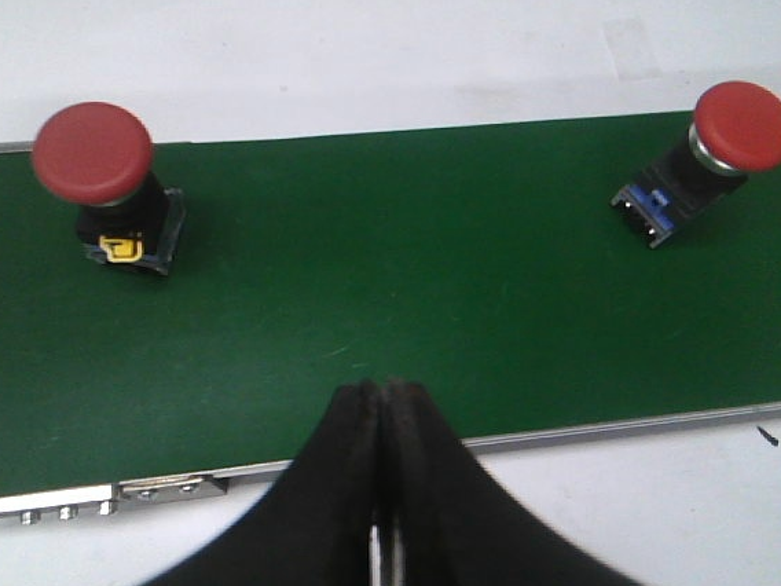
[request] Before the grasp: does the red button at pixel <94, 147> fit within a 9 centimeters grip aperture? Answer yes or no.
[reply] yes
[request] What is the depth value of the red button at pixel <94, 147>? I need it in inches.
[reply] Around 8.8 inches.
